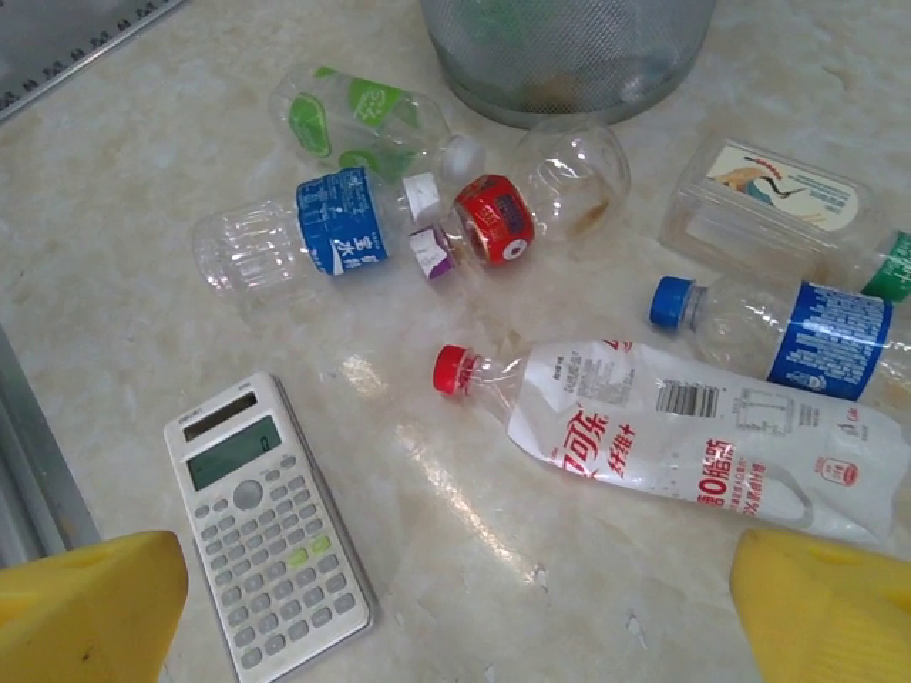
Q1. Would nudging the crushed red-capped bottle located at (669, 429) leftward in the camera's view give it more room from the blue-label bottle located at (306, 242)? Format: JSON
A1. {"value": "no"}

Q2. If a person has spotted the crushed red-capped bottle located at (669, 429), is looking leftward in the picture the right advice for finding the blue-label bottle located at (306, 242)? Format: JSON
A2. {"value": "yes"}

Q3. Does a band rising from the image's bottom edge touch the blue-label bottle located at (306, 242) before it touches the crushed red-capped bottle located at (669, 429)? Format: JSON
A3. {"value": "no"}

